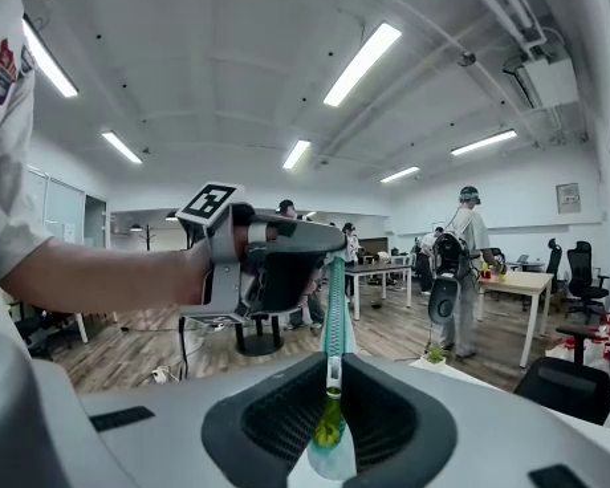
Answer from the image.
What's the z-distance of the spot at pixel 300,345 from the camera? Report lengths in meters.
2.244
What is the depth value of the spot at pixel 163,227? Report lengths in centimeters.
511.4
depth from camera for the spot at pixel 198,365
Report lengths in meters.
1.889
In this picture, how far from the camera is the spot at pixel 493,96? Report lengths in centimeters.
184.3
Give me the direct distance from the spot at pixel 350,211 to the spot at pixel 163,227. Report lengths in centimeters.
533.7
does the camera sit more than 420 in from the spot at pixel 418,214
No.
